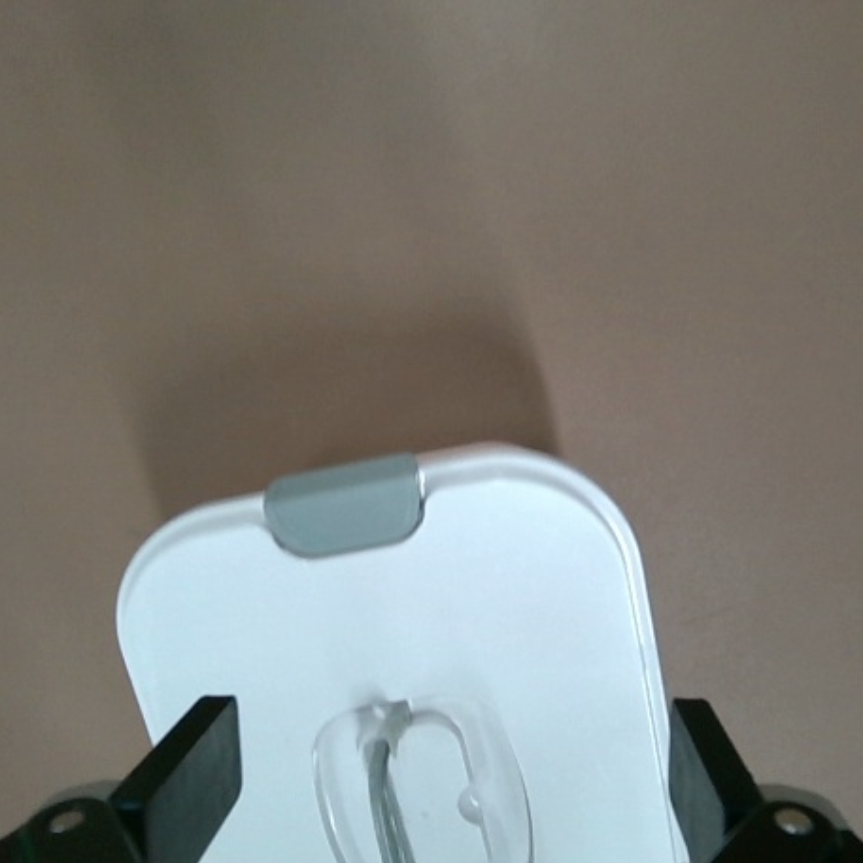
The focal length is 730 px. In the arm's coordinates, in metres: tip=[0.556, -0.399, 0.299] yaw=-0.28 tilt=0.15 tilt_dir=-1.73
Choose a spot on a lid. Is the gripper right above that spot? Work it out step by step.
Lid: at (457, 588)
Going straight down, the gripper lands at: (469, 528)
Offset right in the image ≈ -0.006 m
Offset up in the image ≈ -0.028 m
Image right, in the arm's axes = (cos(yaw), sin(yaw)) = (cos(-0.28), sin(-0.28)) = (0.961, -0.276)
Image up, in the arm's axes = (-sin(yaw), cos(yaw)) = (0.276, 0.961)
Move = offset right × image right + offset up × image up = -0.006 × (0.961, -0.276) + (-0.028) × (0.276, 0.961) = (-0.013, -0.025) m
Goal = tip + move = (0.556, -0.399) + (-0.013, -0.025) = (0.543, -0.424) m
Distance to move = √((-0.013)² + (-0.025)²) = 0.028 m
Lined up (within 0.02 m)? 0.028 ≥ 0.02, so no
